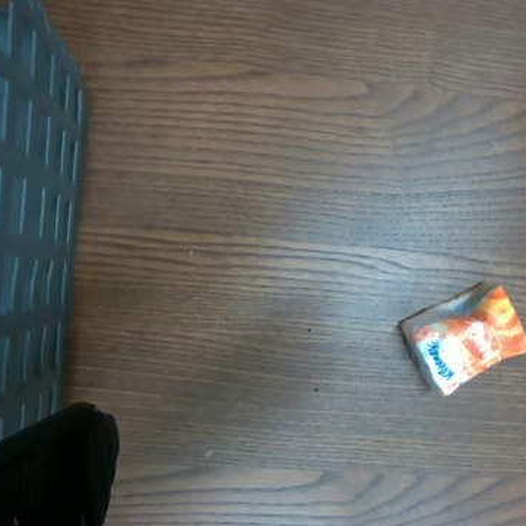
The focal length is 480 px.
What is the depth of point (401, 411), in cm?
34.4
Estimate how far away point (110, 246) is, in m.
0.33
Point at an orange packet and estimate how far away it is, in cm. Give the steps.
Pixel: (466, 339)
Edge pixels: (416, 362), (516, 312)
Apparent size = √((516 − 416)² + (362 − 312)²) = 112 px
Physical size ≈ 7.6 cm
Distance = focal length × physical size ÷ apparent size = 480 × 7.6 ÷ 112 = 32.6 cm
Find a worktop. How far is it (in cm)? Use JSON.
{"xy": [301, 146], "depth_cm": 34.4}
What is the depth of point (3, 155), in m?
0.20
